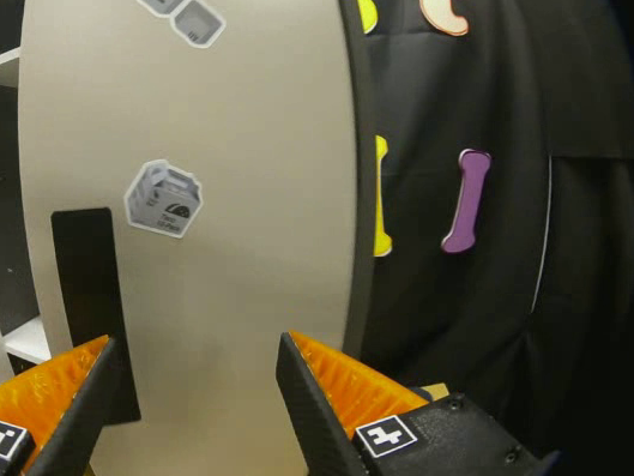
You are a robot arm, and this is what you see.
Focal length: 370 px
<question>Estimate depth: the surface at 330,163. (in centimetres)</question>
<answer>28.8 centimetres.</answer>
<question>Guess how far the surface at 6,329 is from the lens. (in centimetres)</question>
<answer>36.2 centimetres.</answer>
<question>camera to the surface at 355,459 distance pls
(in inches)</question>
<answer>3.0 inches.</answer>
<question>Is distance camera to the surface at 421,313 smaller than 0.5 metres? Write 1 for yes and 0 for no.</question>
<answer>0</answer>
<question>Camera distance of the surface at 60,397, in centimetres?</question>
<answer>8.3 centimetres.</answer>
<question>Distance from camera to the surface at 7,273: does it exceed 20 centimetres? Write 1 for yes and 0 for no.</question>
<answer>1</answer>
